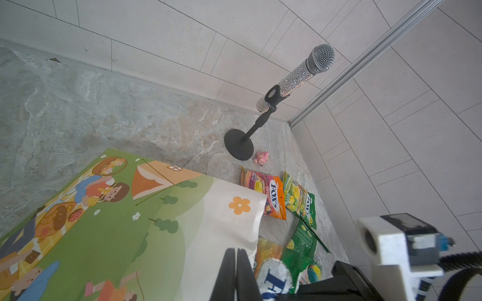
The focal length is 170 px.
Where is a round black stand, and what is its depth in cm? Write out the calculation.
Position in the image: (241, 151)
Edges: (227, 132), (250, 157)
Size in the image = √((250 - 227)² + (157 - 132)²) = 34 px
Real size ≈ 11.3 cm
Distance from the camera = focal length × real size / size in the image = 170 × 11.3 / 34 = 56.5 cm
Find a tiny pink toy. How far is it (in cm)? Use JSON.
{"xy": [261, 158], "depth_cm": 58.3}
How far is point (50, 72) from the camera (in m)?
0.375
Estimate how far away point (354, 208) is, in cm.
67.0
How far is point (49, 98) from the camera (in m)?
0.350
